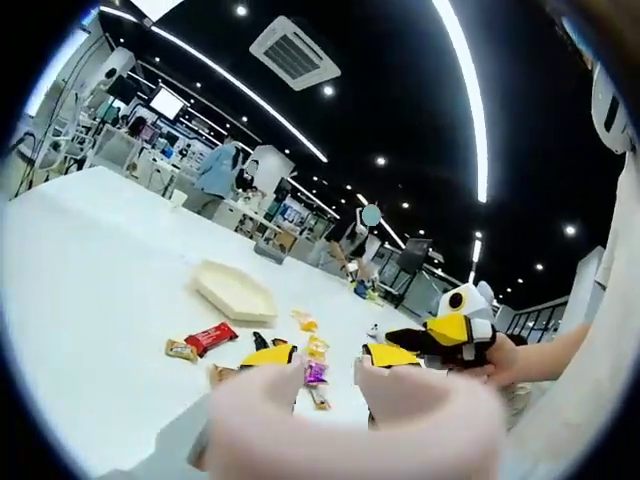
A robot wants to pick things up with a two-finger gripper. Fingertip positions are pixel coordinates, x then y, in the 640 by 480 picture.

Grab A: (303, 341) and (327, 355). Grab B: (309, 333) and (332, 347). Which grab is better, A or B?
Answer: A

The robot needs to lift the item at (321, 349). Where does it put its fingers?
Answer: [[302, 342], [327, 356]]

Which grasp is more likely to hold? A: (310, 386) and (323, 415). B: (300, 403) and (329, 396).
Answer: B

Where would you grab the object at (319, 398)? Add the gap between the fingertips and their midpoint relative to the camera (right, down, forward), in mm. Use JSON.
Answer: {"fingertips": [[303, 404], [328, 395]], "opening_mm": 62, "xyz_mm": [-16, 232, 258]}

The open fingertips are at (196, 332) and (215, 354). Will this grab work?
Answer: Yes

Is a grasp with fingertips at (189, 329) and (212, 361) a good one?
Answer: Yes

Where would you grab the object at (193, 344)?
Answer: [[194, 331], [216, 355]]

